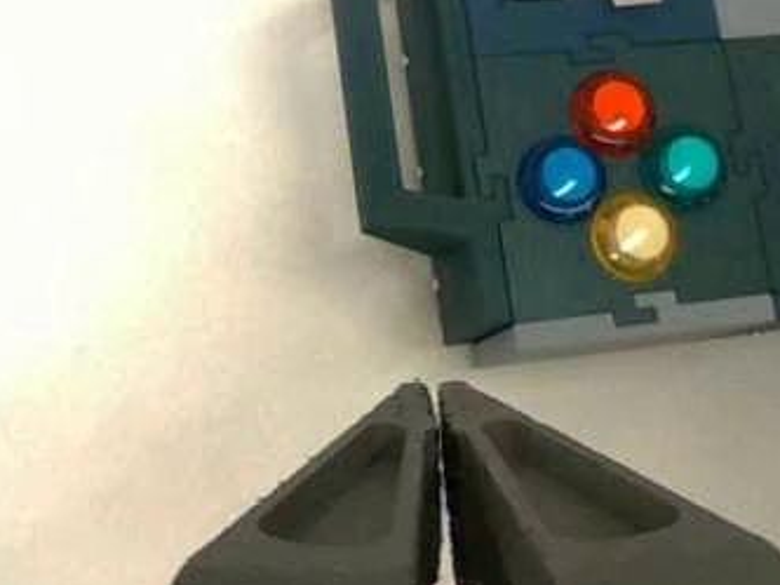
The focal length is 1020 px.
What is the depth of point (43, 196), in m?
0.431
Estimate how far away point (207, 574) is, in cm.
8.2
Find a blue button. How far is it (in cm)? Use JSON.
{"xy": [560, 177], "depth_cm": 36.1}
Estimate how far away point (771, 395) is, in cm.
45.3
